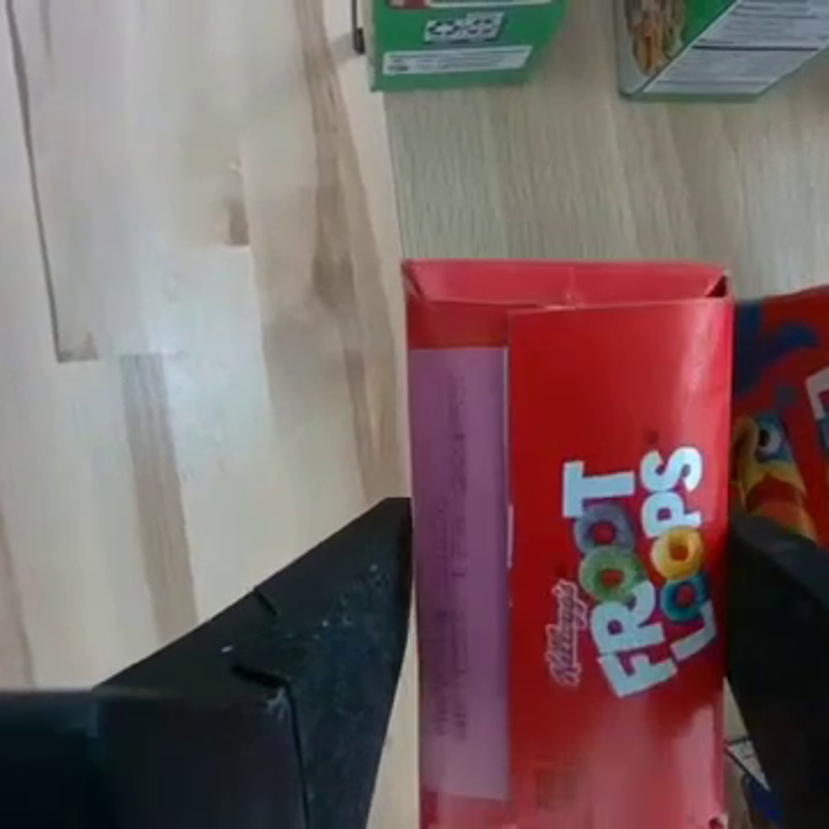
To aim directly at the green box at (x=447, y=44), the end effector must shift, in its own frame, up.
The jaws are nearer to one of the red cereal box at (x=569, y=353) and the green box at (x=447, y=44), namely the red cereal box.
